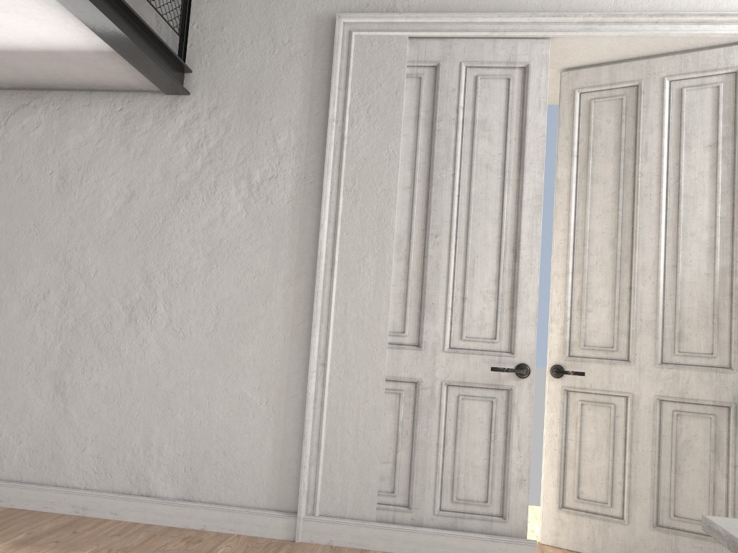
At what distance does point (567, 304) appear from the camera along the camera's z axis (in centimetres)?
372

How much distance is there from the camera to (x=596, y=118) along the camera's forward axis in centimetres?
378

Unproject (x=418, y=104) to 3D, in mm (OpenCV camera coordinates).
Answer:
(279, -1007, 3612)

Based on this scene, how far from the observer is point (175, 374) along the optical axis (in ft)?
11.8

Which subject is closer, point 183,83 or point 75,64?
point 75,64

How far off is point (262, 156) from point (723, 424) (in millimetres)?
2853

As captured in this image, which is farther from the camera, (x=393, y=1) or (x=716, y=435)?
(x=393, y=1)

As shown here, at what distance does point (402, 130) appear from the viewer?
11.8ft

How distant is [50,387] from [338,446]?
5.65 feet

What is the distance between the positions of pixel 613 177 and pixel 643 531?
6.41ft

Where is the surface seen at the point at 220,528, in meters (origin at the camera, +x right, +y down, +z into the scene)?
(-0.80, 1.34, 3.46)

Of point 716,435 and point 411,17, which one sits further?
point 411,17

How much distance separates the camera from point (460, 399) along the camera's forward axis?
11.2 feet

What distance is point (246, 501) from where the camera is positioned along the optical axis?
137 inches

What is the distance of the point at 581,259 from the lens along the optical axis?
3.73 meters

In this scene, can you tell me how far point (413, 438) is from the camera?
3.43 metres

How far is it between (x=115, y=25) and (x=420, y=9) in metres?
1.65

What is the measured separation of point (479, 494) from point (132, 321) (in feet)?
7.07

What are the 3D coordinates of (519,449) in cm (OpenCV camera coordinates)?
(79, 88, 334)

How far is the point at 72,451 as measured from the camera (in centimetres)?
365

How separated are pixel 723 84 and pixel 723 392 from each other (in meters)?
1.65
